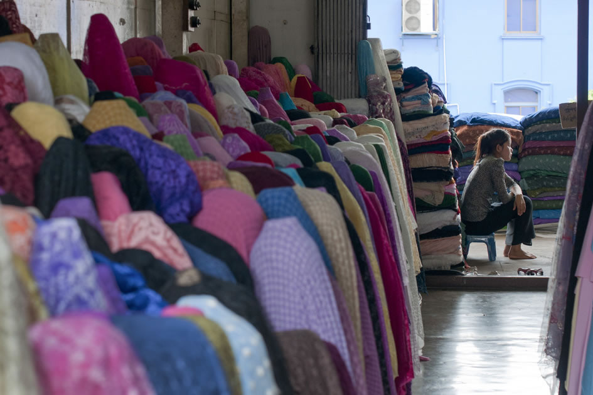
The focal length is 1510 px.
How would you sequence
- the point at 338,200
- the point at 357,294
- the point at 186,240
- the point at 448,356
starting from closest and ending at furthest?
the point at 186,240 → the point at 357,294 → the point at 338,200 → the point at 448,356

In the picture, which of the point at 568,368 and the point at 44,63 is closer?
the point at 44,63

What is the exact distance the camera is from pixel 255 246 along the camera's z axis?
6.84 feet

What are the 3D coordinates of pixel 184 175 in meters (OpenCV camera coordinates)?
(-0.18, -0.03, 2.38)

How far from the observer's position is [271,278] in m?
1.99

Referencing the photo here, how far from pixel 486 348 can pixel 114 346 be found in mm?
7104

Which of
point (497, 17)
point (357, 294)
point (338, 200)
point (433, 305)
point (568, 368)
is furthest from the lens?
point (497, 17)

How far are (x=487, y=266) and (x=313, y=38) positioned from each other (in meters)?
3.18

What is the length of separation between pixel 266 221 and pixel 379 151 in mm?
3177

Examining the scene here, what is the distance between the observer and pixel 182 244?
6.73 ft

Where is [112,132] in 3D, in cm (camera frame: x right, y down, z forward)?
(-30, -11, 247)

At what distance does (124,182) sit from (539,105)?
24.8 m

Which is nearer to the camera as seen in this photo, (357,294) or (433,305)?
(357,294)

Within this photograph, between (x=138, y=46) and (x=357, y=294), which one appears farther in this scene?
(x=138, y=46)

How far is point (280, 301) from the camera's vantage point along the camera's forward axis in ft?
6.43

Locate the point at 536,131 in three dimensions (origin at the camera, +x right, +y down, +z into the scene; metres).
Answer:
(2.43, -0.67, 15.36)

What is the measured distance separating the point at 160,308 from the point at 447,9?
79.3 feet

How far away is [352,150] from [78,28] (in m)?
2.83

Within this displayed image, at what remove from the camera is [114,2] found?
309 inches

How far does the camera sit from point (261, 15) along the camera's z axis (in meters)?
10.6

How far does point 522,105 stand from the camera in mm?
26578

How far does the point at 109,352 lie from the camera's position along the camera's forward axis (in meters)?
1.09

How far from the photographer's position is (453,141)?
12273 millimetres
